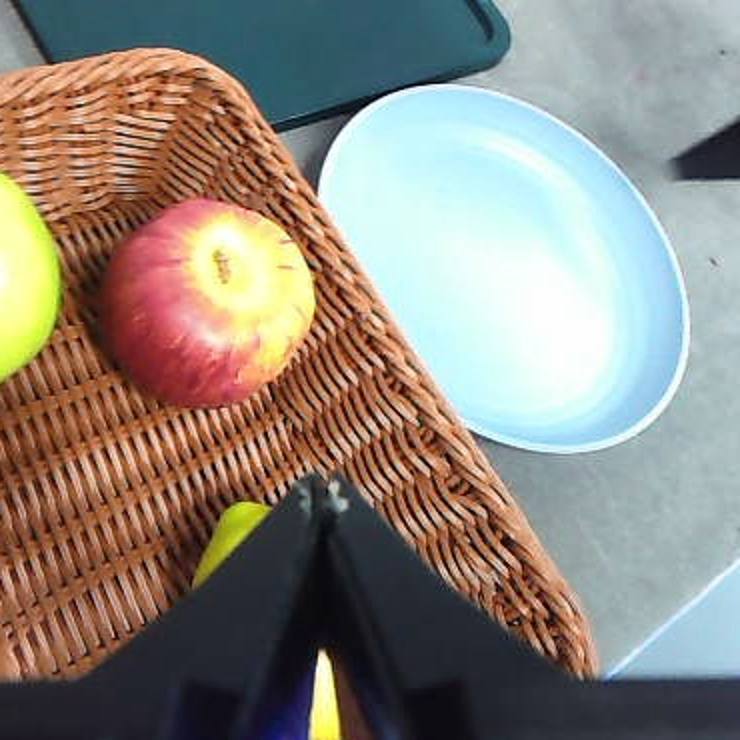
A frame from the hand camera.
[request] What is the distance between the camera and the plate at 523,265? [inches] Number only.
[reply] 18.4
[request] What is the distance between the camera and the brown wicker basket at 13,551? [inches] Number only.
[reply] 12.0
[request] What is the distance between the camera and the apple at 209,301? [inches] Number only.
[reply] 11.8
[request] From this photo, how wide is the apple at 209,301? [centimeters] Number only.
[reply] 7.4
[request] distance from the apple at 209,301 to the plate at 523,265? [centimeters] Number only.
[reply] 21.9
